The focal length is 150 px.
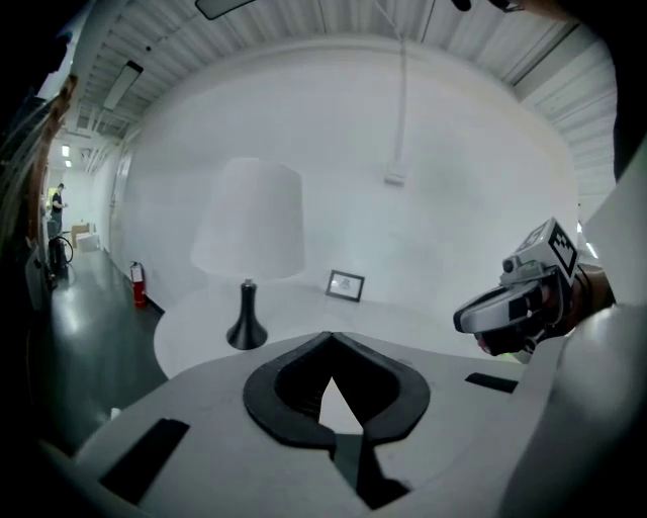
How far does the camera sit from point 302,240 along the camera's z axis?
272 millimetres

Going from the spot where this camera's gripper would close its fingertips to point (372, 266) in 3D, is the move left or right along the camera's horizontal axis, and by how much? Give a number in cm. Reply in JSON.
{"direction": "right", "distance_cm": 19.0}

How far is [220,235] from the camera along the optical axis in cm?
18.4

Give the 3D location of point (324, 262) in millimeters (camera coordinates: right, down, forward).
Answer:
(-18, 21, 693)

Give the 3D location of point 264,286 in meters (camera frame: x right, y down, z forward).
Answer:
(-0.268, 0.122, 0.612)

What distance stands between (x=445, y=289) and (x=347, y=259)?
1.640ft

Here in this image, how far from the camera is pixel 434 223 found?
59.7 centimetres

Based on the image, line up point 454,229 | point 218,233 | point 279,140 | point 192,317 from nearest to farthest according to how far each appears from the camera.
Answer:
point 218,233 < point 192,317 < point 454,229 < point 279,140

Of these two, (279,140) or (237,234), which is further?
(279,140)

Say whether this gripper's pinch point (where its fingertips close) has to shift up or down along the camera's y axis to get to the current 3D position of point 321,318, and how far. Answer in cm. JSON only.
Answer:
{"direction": "down", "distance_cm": 14.3}

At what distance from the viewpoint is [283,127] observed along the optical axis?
63.8 centimetres

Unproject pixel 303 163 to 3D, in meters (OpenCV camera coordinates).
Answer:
(-0.114, -0.446, 0.650)

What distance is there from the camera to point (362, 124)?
583mm

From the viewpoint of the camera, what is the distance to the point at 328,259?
2.259ft

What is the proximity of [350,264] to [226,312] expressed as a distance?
50.7 centimetres

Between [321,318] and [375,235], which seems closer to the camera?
[321,318]

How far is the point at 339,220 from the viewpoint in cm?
66.0

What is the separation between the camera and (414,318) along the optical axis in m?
0.575

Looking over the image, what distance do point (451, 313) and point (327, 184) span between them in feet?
2.869

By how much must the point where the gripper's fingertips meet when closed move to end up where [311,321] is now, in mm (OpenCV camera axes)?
(-57, 141, 338)

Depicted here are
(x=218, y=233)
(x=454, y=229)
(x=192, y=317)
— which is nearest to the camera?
(x=218, y=233)

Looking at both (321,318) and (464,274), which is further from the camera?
(464,274)

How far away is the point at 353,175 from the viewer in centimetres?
62.6

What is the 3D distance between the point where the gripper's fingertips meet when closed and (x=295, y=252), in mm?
163

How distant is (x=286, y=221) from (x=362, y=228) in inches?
18.86

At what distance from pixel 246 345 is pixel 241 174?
0.332m

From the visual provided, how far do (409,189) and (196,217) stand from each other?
1.210 m
